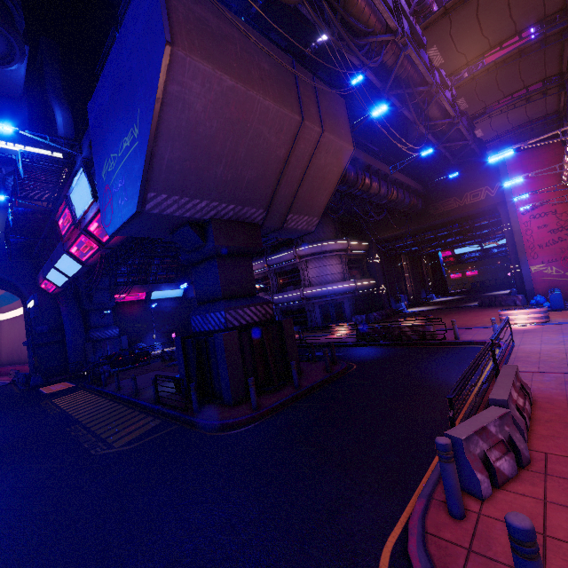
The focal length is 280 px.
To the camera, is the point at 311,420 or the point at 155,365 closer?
the point at 311,420

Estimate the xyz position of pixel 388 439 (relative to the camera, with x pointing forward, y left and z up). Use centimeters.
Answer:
(684, -251, -375)

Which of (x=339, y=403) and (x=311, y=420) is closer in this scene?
(x=311, y=420)

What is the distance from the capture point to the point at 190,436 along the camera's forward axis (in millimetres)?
8961

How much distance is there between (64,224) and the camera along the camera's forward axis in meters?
17.1

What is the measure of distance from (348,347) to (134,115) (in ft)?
54.6

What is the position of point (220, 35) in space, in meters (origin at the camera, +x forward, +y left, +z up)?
(9.17, 2.05, 8.01)

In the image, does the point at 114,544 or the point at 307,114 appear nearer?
the point at 114,544

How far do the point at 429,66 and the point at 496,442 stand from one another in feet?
62.7

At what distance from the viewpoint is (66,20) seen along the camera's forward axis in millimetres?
49844

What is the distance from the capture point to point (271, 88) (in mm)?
10648

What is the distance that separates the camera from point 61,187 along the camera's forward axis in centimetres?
1778

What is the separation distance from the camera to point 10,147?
99.8 feet

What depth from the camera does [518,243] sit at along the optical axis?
2348 centimetres

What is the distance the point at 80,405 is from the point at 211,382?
9.32m

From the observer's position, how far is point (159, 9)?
303 inches

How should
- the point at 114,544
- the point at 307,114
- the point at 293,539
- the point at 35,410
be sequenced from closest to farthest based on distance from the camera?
the point at 293,539
the point at 114,544
the point at 307,114
the point at 35,410

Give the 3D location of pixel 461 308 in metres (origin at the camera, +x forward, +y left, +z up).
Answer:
(28.64, -17.86, -2.46)

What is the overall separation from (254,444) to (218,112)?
34.1 feet

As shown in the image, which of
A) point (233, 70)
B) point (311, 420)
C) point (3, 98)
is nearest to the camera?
point (311, 420)

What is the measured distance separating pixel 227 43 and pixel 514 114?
60.6 feet

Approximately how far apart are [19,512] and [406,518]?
26.9ft

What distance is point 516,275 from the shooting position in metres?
25.5
